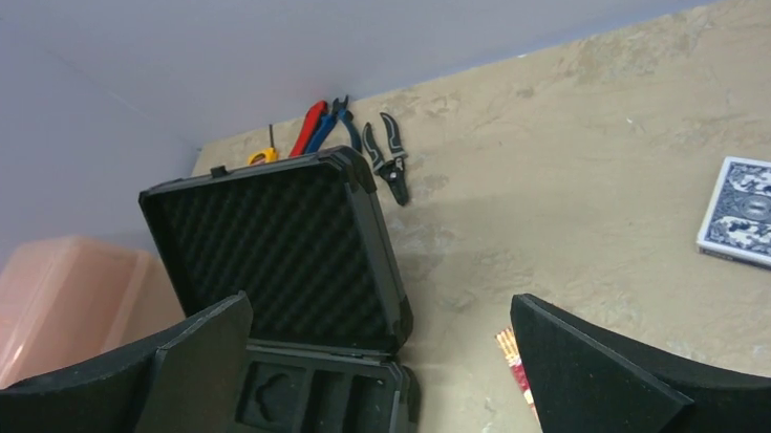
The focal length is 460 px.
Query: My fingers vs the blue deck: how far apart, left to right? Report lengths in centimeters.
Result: right: 31.5 centimeters
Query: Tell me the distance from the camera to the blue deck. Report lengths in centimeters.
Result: 37.5 centimeters
